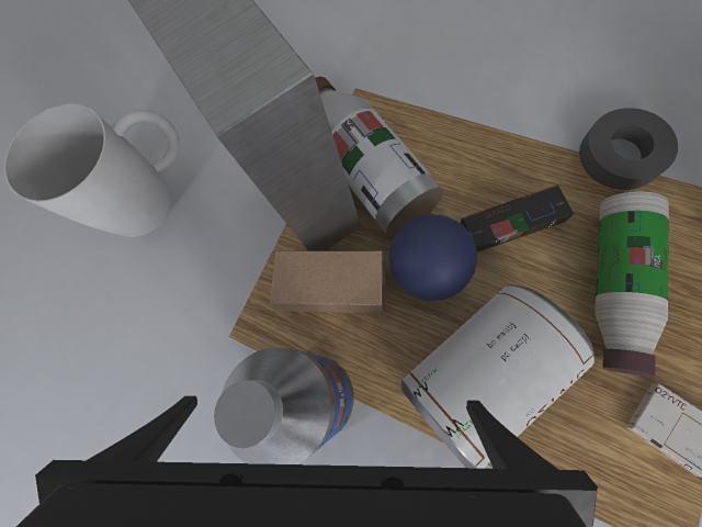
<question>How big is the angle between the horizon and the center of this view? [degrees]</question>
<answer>72</answer>
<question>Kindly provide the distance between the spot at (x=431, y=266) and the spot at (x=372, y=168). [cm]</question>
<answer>9.3</answer>
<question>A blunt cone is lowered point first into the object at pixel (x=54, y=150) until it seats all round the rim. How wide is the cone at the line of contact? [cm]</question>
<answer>8.3</answer>
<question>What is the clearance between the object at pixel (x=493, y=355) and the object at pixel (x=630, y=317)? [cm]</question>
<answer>1.8</answer>
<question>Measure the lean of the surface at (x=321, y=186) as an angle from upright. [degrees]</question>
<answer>0</answer>
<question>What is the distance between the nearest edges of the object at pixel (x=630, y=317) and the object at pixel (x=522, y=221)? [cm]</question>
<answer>1.9</answer>
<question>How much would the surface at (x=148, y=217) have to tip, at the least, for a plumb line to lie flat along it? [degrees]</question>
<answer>8</answer>
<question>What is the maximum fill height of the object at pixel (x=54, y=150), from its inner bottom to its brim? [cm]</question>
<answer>9.3</answer>
